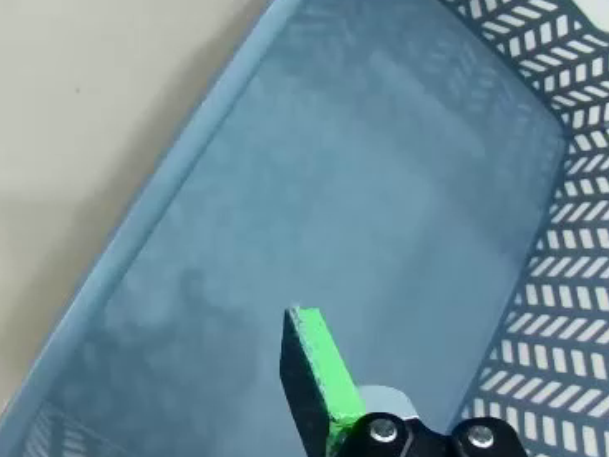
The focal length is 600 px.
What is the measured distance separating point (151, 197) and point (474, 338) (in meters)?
0.209

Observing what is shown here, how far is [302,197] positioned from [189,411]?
10.2 cm

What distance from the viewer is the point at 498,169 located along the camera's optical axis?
311mm

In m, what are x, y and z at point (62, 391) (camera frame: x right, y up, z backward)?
(-0.092, -0.065, -0.215)

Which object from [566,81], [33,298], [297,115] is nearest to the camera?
[33,298]

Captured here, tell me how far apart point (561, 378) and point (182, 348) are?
0.609ft

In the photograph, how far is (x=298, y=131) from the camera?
262 millimetres

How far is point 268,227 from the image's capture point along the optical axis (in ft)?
0.832

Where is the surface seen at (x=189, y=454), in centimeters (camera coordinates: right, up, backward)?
(-4.6, -9.4, -23.4)

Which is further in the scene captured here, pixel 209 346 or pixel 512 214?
pixel 512 214

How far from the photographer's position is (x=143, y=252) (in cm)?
23.1

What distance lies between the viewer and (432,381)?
288mm

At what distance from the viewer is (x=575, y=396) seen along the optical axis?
0.872 feet

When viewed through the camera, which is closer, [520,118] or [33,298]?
[33,298]

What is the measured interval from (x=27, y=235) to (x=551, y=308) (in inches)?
10.33

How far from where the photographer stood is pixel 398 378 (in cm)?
27.9

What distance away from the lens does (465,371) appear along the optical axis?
0.979ft

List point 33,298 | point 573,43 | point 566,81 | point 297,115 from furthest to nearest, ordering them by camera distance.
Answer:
1. point 566,81
2. point 573,43
3. point 297,115
4. point 33,298

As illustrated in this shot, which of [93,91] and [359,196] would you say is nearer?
[93,91]

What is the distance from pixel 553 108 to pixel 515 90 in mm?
33

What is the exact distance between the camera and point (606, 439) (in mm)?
238

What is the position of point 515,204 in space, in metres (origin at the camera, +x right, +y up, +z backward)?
(0.116, 0.012, -0.316)

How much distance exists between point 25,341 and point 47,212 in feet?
0.171
